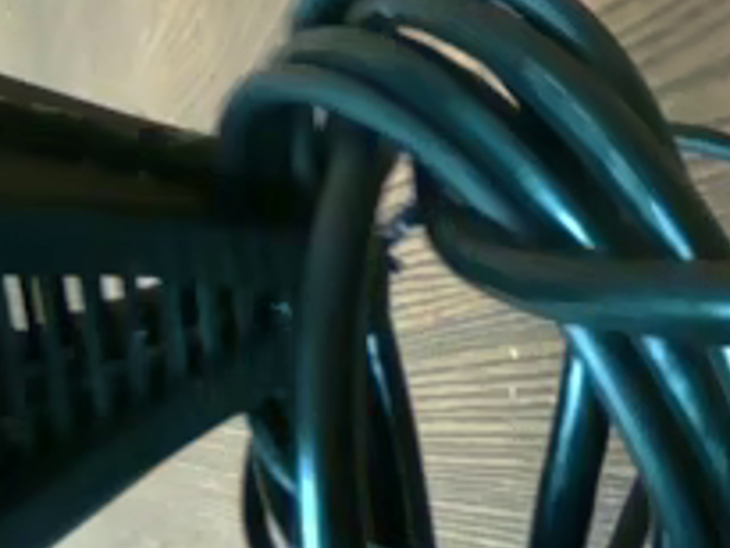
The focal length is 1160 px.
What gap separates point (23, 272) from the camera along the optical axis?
0.435 ft

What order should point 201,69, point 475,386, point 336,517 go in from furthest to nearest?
point 201,69 > point 475,386 > point 336,517

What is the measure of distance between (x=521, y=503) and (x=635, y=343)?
221mm

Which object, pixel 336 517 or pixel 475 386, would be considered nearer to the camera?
pixel 336 517

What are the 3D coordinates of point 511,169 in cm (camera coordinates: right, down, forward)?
(1.2, -0.9, 9.4)

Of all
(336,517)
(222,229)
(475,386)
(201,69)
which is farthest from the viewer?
(201,69)

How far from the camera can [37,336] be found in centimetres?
14.0

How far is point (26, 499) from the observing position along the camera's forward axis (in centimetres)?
14.3

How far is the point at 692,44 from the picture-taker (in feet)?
0.70

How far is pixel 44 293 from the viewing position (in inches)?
5.44

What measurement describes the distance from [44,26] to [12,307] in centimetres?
85.2

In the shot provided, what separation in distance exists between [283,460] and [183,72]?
16.69 inches

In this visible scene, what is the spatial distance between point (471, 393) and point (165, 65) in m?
0.33

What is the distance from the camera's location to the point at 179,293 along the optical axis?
0.480 feet

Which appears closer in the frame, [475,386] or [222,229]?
[222,229]

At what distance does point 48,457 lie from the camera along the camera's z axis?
5.72 inches

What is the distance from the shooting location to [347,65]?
0.11m

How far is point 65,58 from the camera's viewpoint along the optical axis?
2.797ft

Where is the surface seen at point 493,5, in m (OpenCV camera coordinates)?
(0.012, -0.024, 0.103)

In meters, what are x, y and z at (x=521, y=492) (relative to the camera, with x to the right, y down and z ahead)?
(0.041, 0.056, 0.301)

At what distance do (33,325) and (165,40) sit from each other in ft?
1.52
